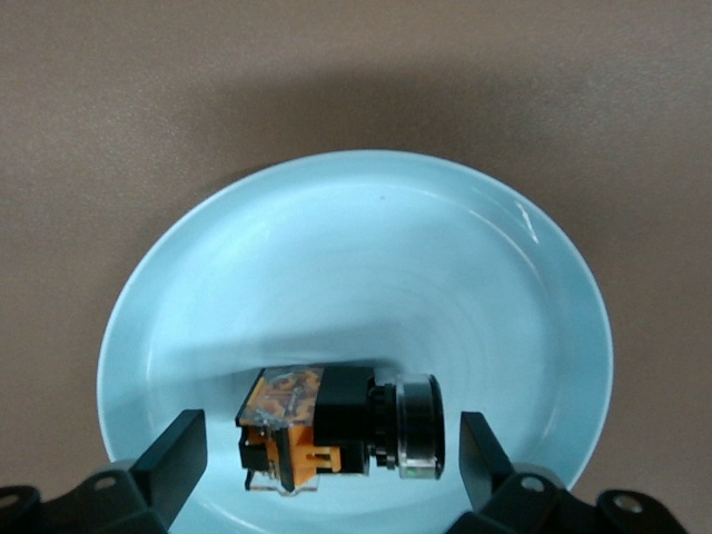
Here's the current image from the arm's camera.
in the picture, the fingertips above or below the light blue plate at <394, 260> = below
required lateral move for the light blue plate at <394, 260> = right
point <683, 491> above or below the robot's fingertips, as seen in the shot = below
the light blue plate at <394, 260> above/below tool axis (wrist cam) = 7 cm up
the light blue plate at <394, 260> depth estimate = 15 cm
